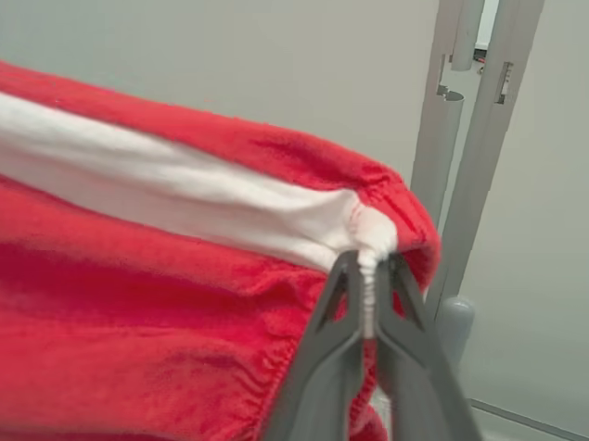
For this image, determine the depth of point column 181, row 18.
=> approximately 0.437 m
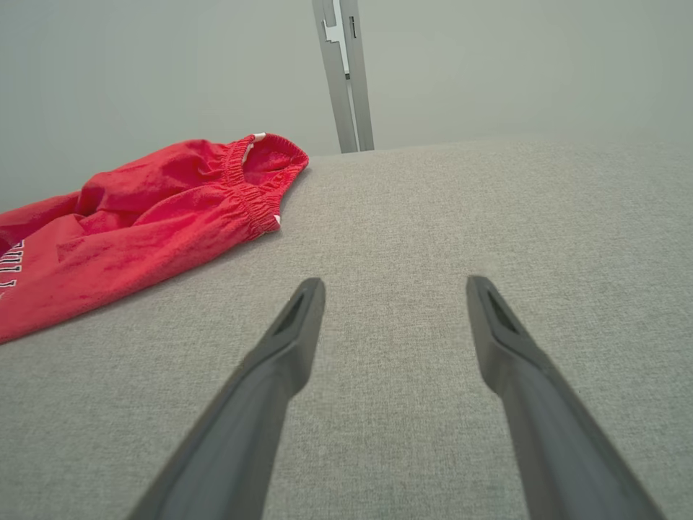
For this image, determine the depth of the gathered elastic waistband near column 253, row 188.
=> approximately 0.321 m
